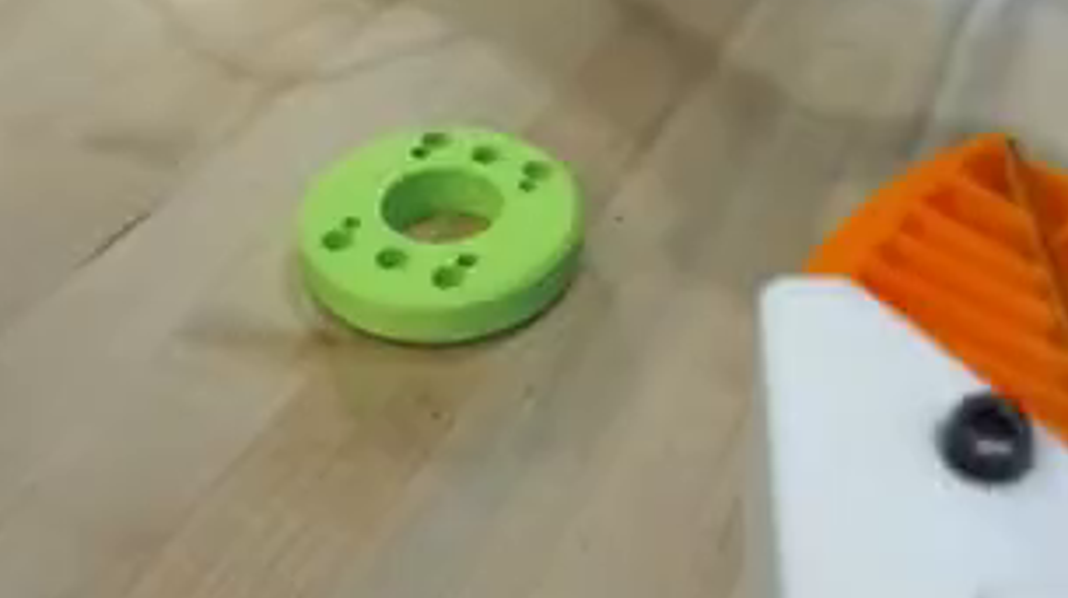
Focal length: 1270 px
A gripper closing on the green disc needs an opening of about 8.5 centimeters.
